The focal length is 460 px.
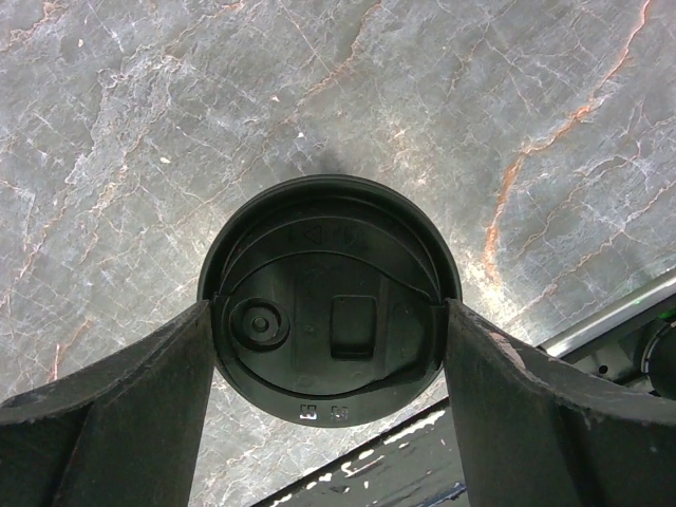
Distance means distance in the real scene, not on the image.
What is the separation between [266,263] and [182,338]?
0.044 meters

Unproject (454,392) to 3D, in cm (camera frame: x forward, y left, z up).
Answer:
(13.4, -3.4, -4.1)

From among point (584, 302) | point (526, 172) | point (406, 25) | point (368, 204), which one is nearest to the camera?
point (368, 204)

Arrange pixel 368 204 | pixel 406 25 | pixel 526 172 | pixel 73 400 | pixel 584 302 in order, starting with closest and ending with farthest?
pixel 73 400, pixel 368 204, pixel 406 25, pixel 526 172, pixel 584 302

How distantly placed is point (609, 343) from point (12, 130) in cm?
38.4

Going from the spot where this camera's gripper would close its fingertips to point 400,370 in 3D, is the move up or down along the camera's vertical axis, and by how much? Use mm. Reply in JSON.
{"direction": "down", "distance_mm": 20}

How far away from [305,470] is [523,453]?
0.868 ft

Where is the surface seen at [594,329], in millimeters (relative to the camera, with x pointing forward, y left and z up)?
(294, -165, -49)

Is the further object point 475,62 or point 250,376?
point 475,62

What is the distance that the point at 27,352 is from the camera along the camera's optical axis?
29.2 centimetres

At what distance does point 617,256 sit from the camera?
0.282m

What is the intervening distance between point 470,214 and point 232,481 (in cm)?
24.3

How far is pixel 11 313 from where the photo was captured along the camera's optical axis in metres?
0.285

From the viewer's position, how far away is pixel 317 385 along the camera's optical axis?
0.157 metres

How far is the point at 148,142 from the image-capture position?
26.0cm

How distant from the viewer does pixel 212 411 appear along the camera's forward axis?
0.305 metres

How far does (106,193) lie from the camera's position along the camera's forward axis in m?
0.267

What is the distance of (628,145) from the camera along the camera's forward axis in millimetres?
266

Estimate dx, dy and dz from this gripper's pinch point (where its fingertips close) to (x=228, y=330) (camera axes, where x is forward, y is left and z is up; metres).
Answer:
(0.007, 0.034, -0.007)

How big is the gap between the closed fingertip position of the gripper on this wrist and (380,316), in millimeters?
17

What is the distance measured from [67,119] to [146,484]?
0.774 feet

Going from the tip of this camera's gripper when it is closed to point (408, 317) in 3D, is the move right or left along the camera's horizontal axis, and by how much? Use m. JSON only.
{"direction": "right", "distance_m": 0.026}

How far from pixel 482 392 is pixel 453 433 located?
227 mm

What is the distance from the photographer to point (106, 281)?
28.1cm

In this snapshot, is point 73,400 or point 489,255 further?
point 489,255

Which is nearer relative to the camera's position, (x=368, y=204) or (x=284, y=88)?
(x=368, y=204)

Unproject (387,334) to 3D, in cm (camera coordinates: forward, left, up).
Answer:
(15.2, -1.6, -2.7)
